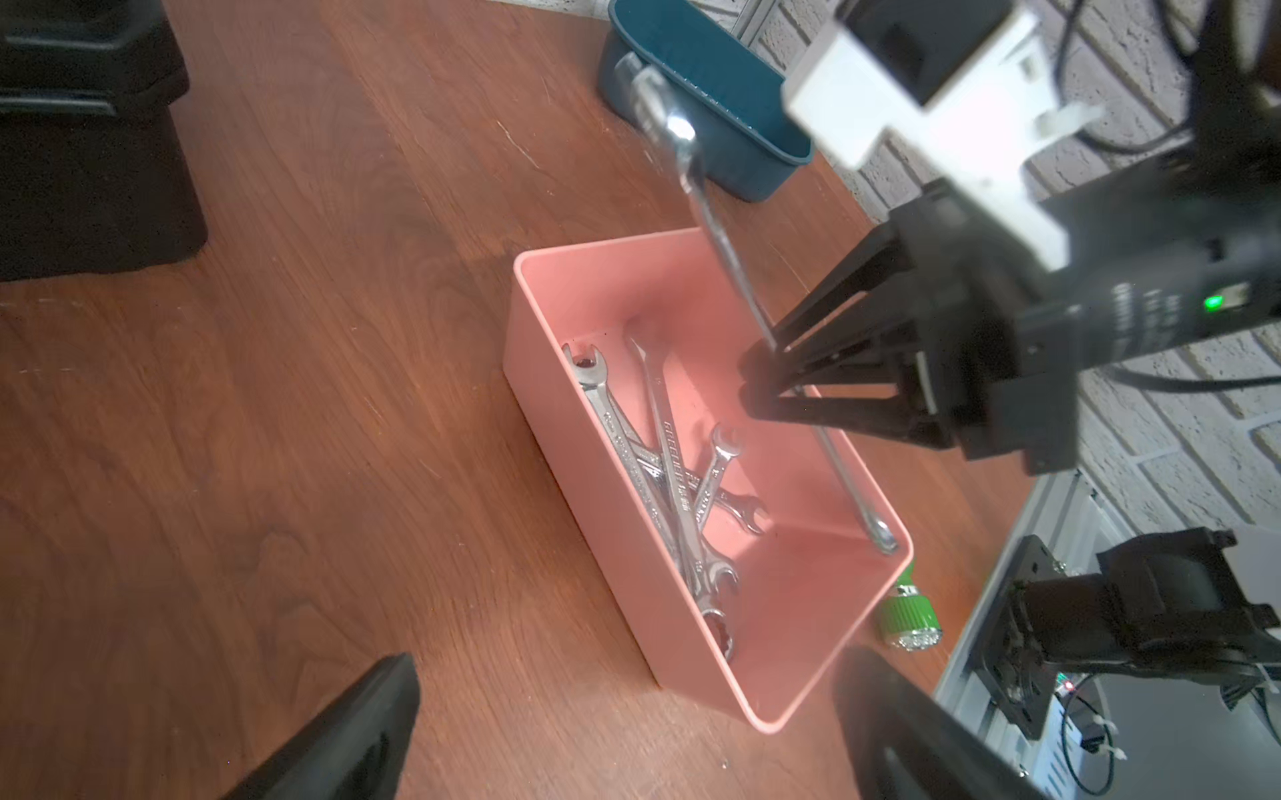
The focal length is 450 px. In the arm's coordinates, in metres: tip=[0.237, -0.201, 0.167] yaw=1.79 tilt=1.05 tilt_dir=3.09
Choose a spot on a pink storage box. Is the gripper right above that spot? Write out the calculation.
Pink storage box: at (816, 576)
Spot straight below the gripper: (499, 669)
Error right in the picture: about 0.185 m
Error up in the picture: about 0.048 m
Picture right, in the arm's axes = (cos(yaw), sin(yaw)) = (cos(1.79), sin(1.79)) = (-0.217, 0.976)
Picture up, in the arm's axes = (-sin(yaw), cos(yaw)) = (-0.976, -0.217)
Move = error right * picture right + error up * picture up = 0.185 * (-0.217, 0.976) + 0.048 * (-0.976, -0.217) = (-0.087, 0.170) m
Target = tip + move = (0.237, -0.201) + (-0.087, 0.170) = (0.150, -0.031) m
Length of the move = sqrt((-0.087)^2 + 0.170^2) = 0.191 m
Lined up (within 0.02 m)? 0.191 >= 0.02, so no
